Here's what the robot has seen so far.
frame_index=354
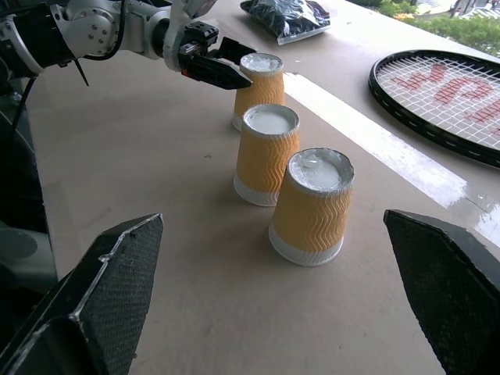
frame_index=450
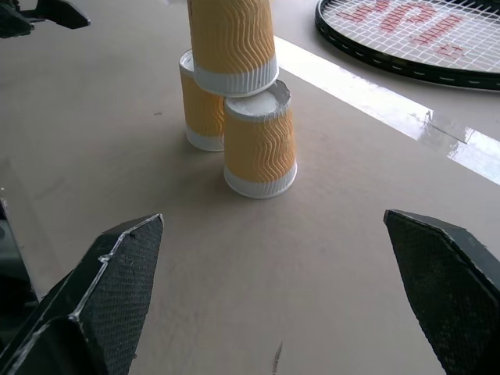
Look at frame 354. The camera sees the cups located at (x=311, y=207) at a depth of 240mm.
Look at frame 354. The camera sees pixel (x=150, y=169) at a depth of 361mm.
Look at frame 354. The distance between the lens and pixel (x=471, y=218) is 309mm.
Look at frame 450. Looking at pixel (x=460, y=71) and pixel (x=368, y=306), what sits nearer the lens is pixel (x=368, y=306).
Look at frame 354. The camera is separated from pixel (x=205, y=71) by 350mm.
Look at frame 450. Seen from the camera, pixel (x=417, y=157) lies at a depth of 297mm.
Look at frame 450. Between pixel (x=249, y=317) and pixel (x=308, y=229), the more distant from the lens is pixel (x=308, y=229).
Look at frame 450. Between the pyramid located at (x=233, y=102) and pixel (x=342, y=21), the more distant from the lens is pixel (x=342, y=21).
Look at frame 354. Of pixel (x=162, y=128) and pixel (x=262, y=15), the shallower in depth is pixel (x=162, y=128).
